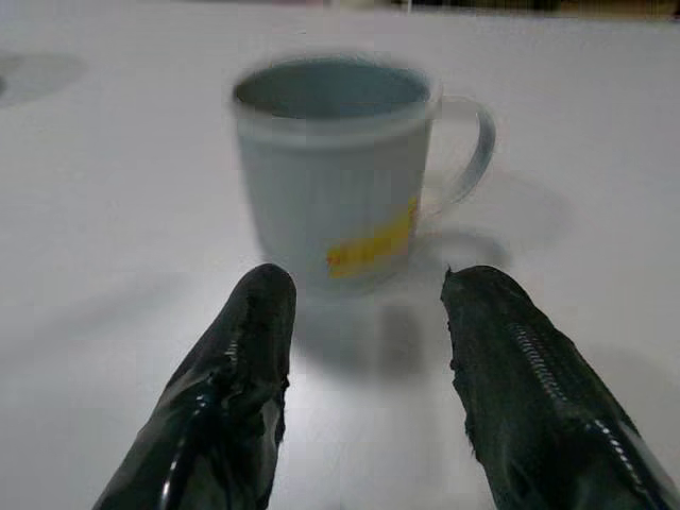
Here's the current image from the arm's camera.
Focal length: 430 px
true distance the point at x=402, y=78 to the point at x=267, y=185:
6.9 centimeters.
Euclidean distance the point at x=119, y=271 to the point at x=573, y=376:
19.0 centimeters.
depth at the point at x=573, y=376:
6.3 centimeters.
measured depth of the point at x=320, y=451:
13.6 centimeters.
